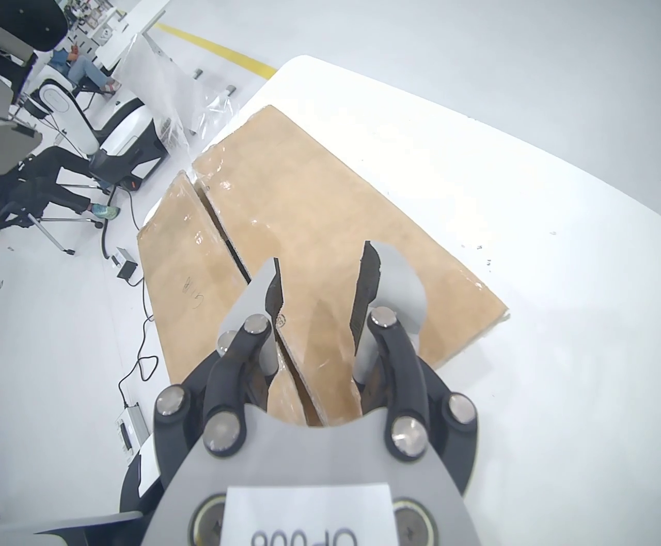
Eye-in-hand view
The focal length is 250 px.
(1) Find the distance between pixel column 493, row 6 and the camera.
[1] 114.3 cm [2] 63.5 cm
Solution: [1]
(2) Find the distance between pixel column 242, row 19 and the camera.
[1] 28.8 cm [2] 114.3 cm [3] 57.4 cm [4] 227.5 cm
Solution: [4]
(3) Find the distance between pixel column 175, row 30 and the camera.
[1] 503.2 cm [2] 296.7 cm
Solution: [2]
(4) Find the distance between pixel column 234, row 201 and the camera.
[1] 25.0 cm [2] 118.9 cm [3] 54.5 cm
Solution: [1]
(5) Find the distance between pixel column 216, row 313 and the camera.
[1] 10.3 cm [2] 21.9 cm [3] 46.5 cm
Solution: [2]
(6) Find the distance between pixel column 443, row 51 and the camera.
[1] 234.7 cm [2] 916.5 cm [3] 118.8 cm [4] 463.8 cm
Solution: [3]
